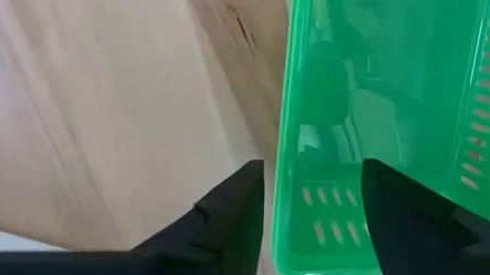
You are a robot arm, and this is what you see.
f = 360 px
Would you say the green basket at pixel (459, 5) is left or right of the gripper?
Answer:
right
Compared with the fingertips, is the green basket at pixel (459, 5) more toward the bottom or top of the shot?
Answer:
top
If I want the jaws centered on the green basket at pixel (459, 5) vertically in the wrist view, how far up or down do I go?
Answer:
0.046 meters up
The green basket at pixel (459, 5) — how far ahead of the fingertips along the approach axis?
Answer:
roughly 0.085 meters
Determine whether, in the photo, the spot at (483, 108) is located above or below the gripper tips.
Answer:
above
